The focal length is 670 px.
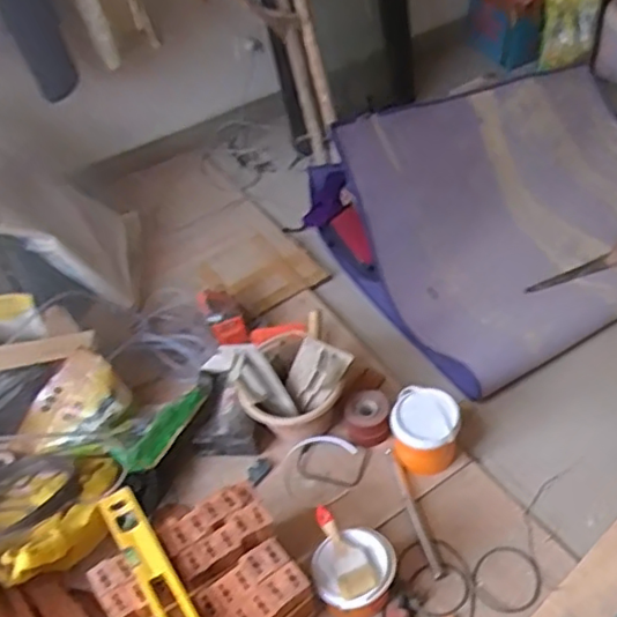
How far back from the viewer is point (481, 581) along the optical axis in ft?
4.60

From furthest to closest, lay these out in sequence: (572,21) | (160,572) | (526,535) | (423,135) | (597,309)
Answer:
(572,21)
(423,135)
(597,309)
(526,535)
(160,572)

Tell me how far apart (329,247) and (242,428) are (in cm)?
71.6

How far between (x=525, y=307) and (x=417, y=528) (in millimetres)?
767

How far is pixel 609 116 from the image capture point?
244.3 cm

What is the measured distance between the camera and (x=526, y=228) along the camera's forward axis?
2084 mm

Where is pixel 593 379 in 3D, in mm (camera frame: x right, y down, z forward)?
(802, 193, 1783)

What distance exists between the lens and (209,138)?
256.1 cm

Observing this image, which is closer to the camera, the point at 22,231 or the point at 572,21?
the point at 22,231

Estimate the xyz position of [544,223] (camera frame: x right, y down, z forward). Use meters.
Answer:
(0.753, -0.268, 2.109)

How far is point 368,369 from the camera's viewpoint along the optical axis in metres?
1.89

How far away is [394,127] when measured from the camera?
214.0 cm

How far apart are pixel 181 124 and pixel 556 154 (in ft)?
4.18

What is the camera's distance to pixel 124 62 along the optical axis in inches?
82.01

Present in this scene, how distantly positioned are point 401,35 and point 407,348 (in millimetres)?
1230

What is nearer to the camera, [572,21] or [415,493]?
[415,493]

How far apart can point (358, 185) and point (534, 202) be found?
0.57 meters

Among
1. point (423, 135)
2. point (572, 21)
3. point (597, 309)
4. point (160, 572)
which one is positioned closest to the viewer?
point (160, 572)

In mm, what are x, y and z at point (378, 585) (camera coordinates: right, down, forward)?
(137, 552, 1269)

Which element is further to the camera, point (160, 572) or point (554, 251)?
point (554, 251)

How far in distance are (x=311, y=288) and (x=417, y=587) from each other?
3.252 feet

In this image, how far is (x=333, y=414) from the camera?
177.2 centimetres

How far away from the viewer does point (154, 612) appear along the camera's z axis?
1.25 metres
